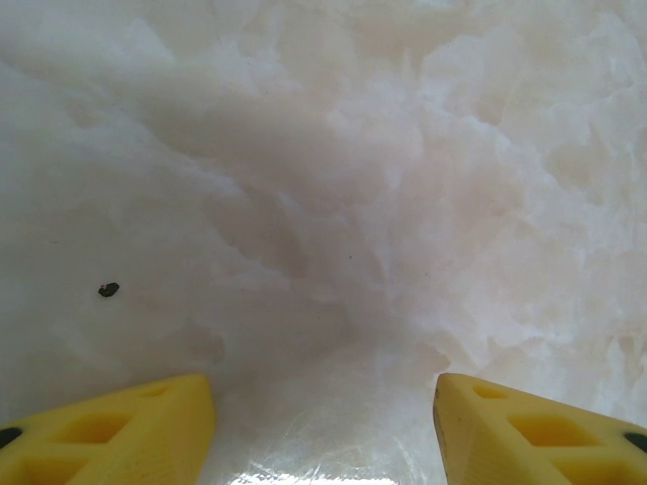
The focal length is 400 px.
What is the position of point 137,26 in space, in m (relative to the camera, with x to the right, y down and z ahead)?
(-0.040, -0.050, 0.089)

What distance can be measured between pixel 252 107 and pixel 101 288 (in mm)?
55

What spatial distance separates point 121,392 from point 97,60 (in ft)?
0.231

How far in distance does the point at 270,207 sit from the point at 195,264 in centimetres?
2.3

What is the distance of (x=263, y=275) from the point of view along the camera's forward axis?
10.0 centimetres

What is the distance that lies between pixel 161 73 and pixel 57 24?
0.071ft

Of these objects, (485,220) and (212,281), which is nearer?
(212,281)

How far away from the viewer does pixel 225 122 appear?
9.7cm

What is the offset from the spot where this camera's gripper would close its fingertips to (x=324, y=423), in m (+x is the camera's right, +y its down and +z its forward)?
(0.001, 0.014, 0.013)

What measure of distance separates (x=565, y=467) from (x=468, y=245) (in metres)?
0.077

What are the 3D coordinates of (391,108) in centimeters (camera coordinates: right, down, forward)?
(2.2, -4.0, 11.5)

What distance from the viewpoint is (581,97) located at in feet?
0.484

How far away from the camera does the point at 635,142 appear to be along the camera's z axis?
0.160 m

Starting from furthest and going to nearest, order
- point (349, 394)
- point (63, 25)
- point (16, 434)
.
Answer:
point (349, 394) > point (63, 25) > point (16, 434)

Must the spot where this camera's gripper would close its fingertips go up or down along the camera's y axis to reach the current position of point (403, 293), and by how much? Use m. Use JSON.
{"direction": "up", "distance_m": 0.020}

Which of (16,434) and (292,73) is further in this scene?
(292,73)

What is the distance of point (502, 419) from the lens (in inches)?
2.66

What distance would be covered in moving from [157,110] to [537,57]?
12.9 cm

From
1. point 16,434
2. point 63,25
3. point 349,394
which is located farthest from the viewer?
point 349,394

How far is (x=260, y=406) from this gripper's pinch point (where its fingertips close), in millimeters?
17

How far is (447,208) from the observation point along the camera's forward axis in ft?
0.402

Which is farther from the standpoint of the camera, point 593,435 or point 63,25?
point 63,25

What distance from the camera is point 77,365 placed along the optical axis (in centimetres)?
8.4

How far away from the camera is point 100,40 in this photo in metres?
0.086

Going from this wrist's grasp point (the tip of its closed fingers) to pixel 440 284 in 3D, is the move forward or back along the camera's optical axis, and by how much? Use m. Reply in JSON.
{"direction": "forward", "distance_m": 0.028}

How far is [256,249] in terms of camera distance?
0.100 metres

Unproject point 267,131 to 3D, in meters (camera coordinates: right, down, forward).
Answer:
(-0.013, -0.029, 0.101)
